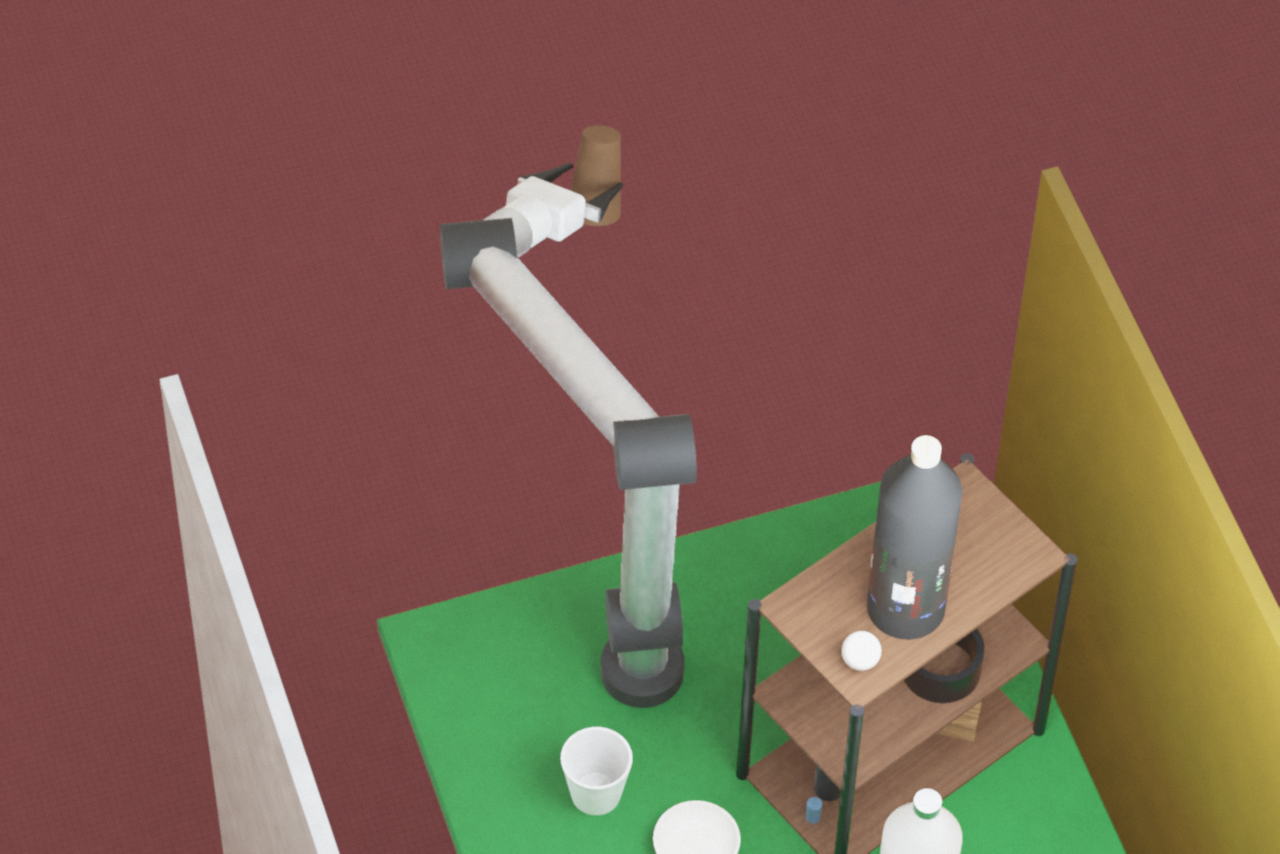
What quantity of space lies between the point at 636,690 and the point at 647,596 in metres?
0.199

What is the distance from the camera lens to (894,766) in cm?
495.0

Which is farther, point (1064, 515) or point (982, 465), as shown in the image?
point (982, 465)

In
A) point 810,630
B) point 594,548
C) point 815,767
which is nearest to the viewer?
point 810,630

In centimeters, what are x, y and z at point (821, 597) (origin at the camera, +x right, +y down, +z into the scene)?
(20.2, 19.0, 464.4)

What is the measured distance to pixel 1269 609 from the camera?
14.583 feet

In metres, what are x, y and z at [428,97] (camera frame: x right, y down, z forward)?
(-0.341, -0.532, 6.723)

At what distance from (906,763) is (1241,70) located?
7.153 ft

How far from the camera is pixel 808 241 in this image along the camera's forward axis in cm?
656.9

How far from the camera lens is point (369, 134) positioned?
21.908 feet

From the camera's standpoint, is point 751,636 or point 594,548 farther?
point 594,548

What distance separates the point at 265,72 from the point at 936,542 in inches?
100.94

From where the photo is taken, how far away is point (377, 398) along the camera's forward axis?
6382 millimetres

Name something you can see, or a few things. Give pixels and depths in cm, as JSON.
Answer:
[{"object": "ball", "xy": [861, 650], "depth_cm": 455.8}]

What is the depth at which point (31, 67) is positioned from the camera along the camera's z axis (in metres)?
6.745

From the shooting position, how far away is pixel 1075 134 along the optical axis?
6.702 m

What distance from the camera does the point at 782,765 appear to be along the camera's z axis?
4.948 meters

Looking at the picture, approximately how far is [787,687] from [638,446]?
41.5cm
